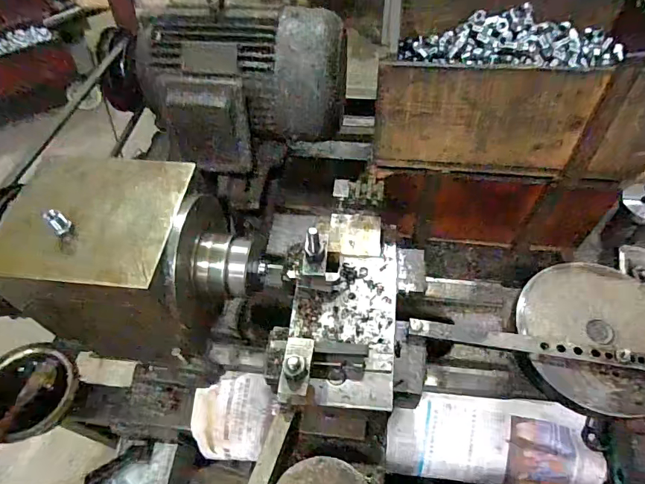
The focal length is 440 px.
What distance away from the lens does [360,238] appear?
1.890 feet

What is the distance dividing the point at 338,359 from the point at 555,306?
0.933 ft

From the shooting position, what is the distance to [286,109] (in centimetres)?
67.1

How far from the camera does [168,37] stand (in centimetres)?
66.2

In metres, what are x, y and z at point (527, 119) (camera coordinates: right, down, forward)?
(0.252, -0.148, 0.542)

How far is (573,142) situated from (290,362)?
0.445 m

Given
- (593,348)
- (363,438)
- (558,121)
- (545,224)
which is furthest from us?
(545,224)

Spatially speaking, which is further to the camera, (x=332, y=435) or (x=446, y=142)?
(x=446, y=142)

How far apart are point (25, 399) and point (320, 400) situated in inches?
17.25

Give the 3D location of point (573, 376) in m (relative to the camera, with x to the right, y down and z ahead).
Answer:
(0.279, 0.150, 0.470)

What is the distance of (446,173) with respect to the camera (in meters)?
0.622

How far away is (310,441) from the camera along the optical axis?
1.441 ft

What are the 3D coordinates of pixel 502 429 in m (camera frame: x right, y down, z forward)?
(0.234, 0.245, 0.546)

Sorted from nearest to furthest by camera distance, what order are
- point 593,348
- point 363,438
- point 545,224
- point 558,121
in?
1. point 363,438
2. point 593,348
3. point 558,121
4. point 545,224

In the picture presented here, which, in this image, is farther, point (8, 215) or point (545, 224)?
point (545, 224)

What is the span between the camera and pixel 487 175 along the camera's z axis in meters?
0.620

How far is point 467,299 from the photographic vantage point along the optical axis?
0.566m

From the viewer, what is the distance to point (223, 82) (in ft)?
2.064

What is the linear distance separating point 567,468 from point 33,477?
1.297 metres

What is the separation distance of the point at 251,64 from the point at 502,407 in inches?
22.96

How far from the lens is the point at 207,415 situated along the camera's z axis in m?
0.594

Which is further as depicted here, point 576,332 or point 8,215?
point 576,332

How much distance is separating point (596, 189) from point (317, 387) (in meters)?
0.479
